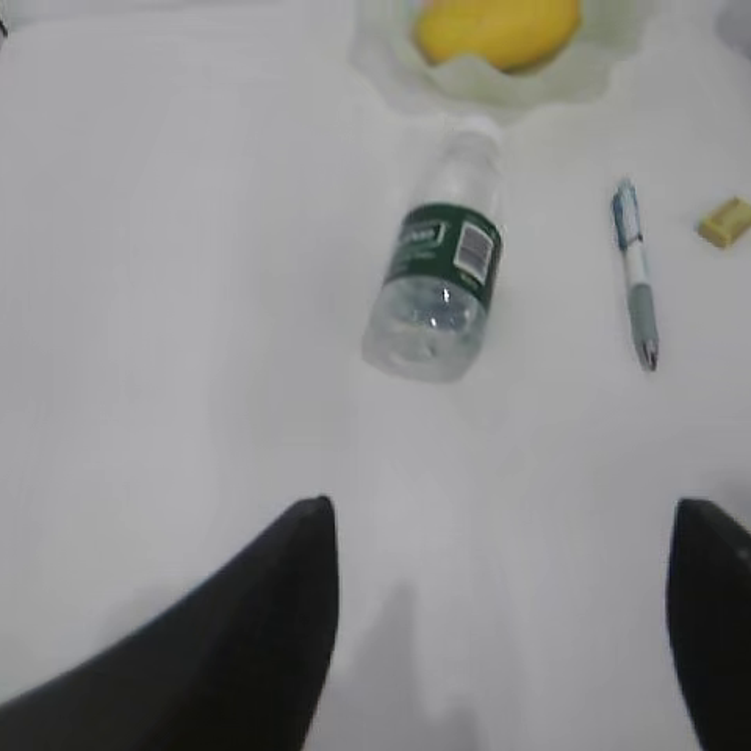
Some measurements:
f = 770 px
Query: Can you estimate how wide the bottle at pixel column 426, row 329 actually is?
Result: 5.4 centimeters
